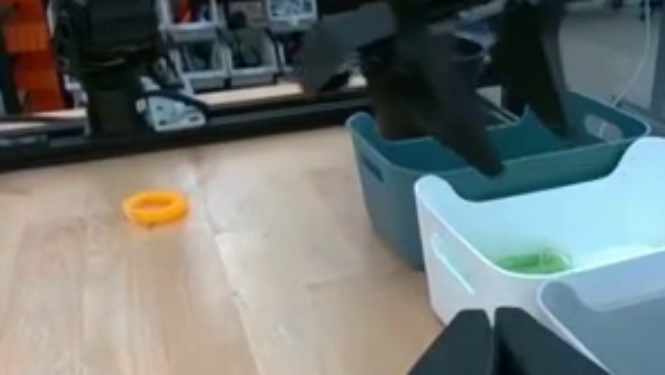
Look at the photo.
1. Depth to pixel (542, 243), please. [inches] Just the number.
18.8
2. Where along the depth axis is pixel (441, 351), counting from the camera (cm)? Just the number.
8.7
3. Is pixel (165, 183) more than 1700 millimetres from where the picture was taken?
No
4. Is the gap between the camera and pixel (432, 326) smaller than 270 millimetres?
No
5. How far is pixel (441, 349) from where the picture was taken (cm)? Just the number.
8.8
